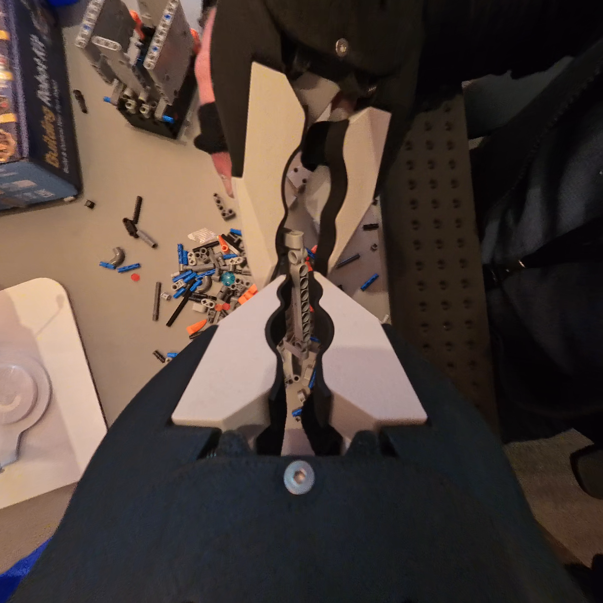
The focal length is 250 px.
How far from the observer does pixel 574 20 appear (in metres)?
0.212

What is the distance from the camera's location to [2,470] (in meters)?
0.262

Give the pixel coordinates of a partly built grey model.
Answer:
[140, 62]

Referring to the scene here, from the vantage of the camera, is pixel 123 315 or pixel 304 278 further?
pixel 123 315

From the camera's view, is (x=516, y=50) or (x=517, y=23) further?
(x=516, y=50)

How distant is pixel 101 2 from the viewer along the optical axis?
0.753 feet

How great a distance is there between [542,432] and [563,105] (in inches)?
17.13

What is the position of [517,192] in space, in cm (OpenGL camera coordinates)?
(21.0, 10.6, -24.7)

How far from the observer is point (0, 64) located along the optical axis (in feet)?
0.785

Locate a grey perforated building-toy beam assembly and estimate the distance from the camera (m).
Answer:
(301, 300), 0.149 m

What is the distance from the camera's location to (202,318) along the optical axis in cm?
28.6

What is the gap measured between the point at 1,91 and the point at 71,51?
122 mm

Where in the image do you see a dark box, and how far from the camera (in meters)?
(35, 114), 0.250 meters

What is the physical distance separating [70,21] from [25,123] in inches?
7.21

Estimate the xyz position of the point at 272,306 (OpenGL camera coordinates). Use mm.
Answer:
(-12, -2, -104)

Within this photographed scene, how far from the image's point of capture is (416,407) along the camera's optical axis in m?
0.066

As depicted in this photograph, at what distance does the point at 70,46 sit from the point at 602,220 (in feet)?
1.855

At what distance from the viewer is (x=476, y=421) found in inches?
2.47

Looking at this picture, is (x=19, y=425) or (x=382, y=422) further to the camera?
(x=19, y=425)

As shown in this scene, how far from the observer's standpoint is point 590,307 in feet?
0.654
